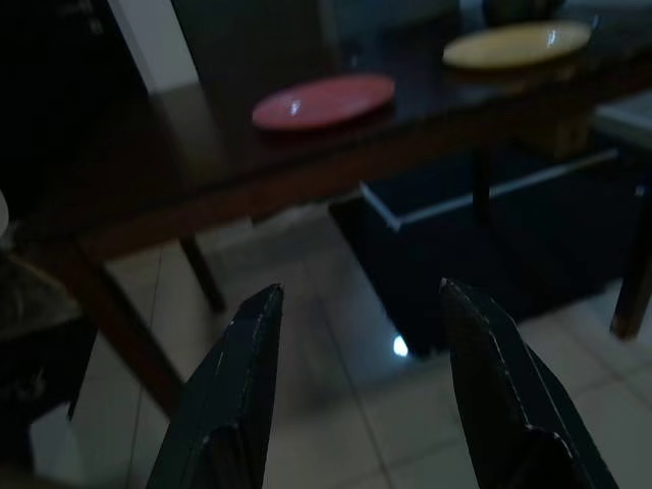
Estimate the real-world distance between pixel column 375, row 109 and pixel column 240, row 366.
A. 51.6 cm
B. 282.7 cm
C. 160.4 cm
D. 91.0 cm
A
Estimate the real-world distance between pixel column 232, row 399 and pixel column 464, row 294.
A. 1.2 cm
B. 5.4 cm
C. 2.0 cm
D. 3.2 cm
B
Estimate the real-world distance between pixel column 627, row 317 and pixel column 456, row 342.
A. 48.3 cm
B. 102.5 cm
B
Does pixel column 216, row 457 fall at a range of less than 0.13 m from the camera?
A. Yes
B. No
A
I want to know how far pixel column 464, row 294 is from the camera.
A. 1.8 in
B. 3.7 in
B
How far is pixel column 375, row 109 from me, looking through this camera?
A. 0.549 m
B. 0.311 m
A
